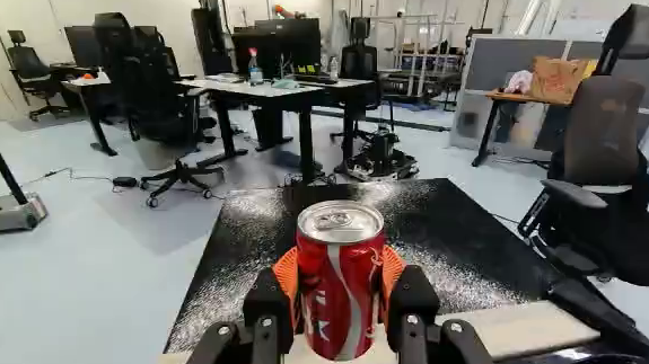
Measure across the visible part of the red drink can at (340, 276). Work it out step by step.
True size ~ 11.0 cm
Opposite edges: (340, 201), (340, 360)
Apparent size = 360 - 201 = 159 px
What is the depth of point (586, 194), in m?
0.947
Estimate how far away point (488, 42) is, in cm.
274.8
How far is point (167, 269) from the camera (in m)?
1.449
